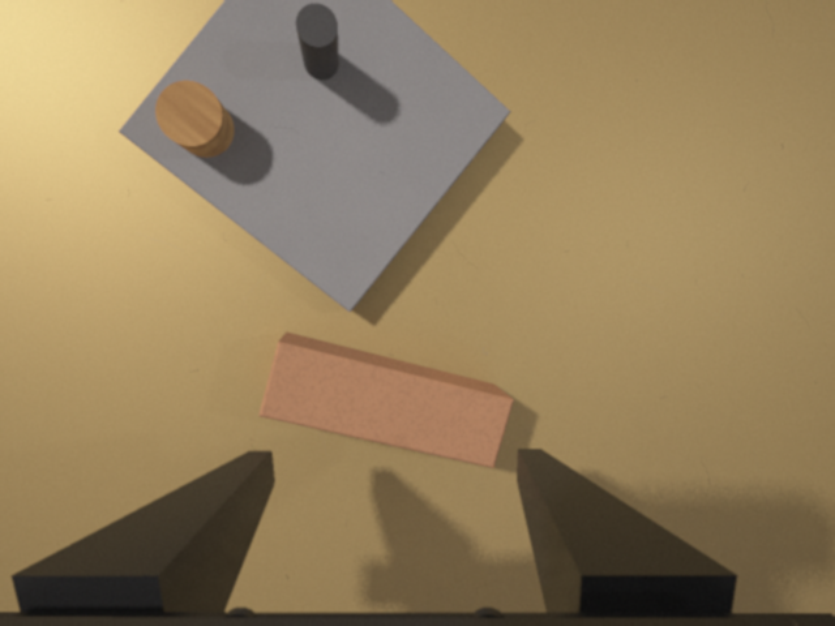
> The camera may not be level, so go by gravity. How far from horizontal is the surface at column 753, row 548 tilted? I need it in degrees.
0 degrees
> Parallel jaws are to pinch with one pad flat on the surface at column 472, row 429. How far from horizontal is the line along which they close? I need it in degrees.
90 degrees
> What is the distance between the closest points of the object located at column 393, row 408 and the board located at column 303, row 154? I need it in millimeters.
13 mm
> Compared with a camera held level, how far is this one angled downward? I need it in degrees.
80 degrees
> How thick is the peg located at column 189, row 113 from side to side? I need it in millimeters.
17 mm
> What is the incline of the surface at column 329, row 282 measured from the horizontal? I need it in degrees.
0 degrees
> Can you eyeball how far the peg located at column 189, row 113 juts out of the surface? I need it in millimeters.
15 mm
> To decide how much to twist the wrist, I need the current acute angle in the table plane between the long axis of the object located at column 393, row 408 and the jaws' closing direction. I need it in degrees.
17 degrees
